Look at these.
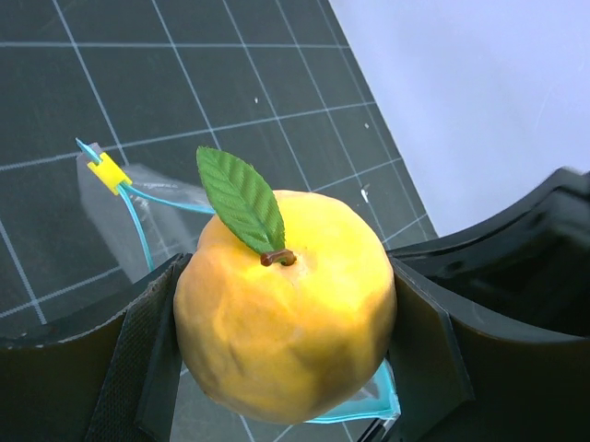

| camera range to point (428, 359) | 0.099 meters |
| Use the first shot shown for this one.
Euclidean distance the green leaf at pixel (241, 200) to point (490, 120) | 0.580 meters |
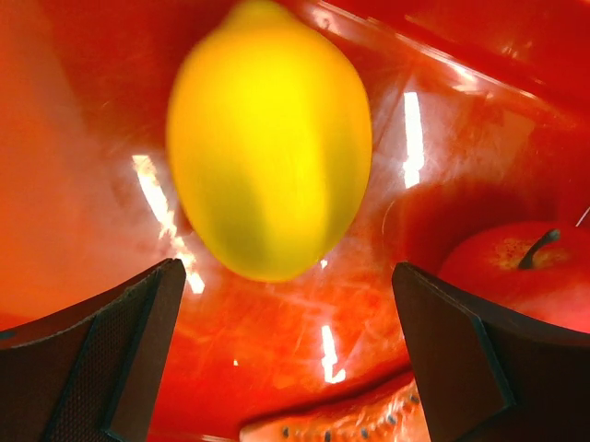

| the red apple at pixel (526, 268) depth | 0.138 meters |
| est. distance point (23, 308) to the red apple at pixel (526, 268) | 0.236 meters |
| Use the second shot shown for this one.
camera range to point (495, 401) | 0.075 meters |
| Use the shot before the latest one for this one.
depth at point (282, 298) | 0.096 meters |
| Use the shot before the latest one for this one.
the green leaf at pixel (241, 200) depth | 0.105 meters |
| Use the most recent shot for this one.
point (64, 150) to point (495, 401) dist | 0.176 meters |
